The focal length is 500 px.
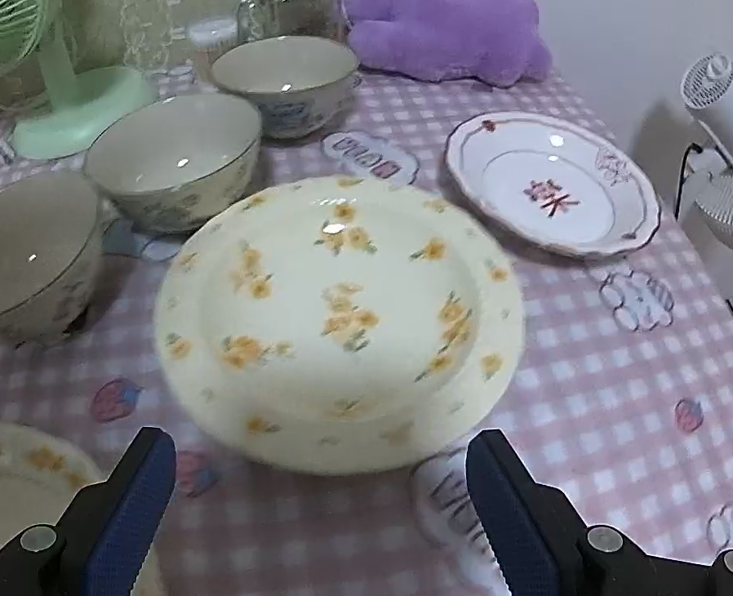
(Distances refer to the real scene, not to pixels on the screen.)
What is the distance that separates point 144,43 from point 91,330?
407 millimetres

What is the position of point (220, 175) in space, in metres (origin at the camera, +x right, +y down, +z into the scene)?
(-0.086, -0.074, 0.285)

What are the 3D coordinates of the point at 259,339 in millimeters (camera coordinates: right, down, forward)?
(-62, 24, 285)

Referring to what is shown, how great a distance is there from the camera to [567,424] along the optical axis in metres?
0.266

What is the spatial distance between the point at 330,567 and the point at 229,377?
107mm

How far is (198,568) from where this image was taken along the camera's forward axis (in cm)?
20.8

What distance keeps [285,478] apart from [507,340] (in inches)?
5.35

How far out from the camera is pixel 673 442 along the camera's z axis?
0.257 metres

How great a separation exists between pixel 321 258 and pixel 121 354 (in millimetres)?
142

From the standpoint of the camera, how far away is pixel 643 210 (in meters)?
0.348

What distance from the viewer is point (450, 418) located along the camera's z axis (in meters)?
0.231

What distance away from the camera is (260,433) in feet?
0.728

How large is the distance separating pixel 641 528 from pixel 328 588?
0.170m

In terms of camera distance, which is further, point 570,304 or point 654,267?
point 654,267

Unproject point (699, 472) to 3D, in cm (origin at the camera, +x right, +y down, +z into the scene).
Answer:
(20.5, 10.3, 24.4)

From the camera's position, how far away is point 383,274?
1.048 feet

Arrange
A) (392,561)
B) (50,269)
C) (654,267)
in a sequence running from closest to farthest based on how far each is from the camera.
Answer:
(392,561), (50,269), (654,267)

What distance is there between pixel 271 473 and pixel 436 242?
17.1 cm

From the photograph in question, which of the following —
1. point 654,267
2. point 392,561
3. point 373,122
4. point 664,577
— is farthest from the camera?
point 373,122

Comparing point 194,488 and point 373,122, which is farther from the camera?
point 373,122

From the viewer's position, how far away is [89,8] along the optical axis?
0.456m

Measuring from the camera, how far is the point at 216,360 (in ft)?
0.821

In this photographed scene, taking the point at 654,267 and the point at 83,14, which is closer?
the point at 654,267
